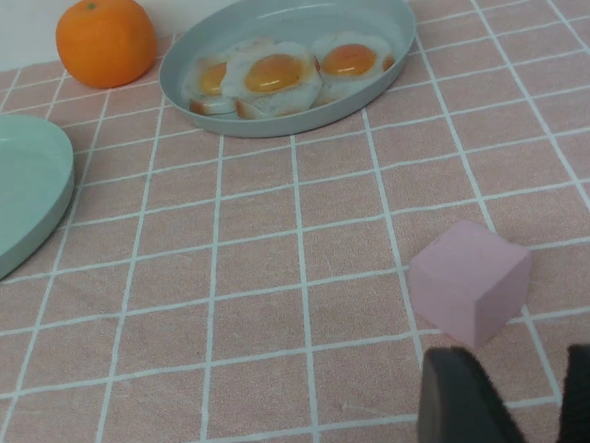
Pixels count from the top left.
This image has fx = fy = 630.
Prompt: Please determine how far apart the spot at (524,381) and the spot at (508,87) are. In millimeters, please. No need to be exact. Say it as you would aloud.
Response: two hundred twenty millimetres

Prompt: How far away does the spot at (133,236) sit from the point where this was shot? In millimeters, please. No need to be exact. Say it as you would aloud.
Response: three hundred seventy-nine millimetres

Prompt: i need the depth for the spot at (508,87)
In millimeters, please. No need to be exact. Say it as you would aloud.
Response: four hundred nineteen millimetres

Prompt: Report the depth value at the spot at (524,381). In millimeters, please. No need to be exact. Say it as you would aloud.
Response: two hundred sixty-five millimetres

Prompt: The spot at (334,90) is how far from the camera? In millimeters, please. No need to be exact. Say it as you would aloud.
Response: four hundred forty-eight millimetres

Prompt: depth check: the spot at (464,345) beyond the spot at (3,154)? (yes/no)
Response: no

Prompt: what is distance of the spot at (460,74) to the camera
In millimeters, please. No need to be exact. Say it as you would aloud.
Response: four hundred forty millimetres

